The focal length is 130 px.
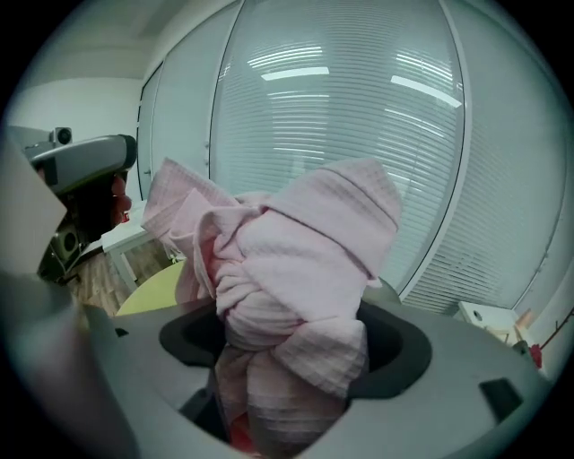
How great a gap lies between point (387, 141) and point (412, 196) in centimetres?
20.7

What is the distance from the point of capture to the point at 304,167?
491 mm

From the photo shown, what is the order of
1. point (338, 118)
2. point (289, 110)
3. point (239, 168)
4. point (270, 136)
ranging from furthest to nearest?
point (239, 168) > point (270, 136) > point (289, 110) > point (338, 118)

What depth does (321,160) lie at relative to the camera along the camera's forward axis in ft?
1.50

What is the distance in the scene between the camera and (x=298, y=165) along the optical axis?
49.8 cm

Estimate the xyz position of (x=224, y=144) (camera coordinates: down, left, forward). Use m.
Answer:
(-0.429, 0.317, 0.591)

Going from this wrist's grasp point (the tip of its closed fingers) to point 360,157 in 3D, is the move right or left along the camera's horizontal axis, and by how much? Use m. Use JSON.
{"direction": "right", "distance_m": 0.259}

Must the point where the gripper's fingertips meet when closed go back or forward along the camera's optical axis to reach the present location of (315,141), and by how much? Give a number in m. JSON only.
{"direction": "forward", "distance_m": 0.333}

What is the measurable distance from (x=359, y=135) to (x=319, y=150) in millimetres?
147

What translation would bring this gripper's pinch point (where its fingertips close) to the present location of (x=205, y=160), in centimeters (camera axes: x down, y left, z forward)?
(-43.4, 44.2, 53.1)

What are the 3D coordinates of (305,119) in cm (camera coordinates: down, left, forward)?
(-40.5, -6.8, 42.1)

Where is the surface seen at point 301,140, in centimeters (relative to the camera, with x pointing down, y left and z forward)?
(-33.5, -5.6, 45.7)

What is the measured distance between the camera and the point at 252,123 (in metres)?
0.50

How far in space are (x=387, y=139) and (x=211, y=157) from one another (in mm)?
813

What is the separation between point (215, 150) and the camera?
62.1 centimetres

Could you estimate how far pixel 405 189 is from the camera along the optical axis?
1.200 ft

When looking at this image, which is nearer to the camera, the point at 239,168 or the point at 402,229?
the point at 402,229

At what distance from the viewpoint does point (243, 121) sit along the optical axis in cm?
51.0

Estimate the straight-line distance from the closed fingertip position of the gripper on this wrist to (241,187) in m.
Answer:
0.63

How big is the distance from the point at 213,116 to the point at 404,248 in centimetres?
108.5

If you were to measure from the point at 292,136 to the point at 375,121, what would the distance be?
301mm

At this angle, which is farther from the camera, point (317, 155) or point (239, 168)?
point (239, 168)

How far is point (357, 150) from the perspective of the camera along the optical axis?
1.292 feet

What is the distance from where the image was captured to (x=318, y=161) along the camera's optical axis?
463 millimetres

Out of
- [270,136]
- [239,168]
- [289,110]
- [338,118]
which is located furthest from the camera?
[239,168]

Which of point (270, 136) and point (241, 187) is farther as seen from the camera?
point (241, 187)

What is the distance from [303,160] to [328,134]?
5.21 inches
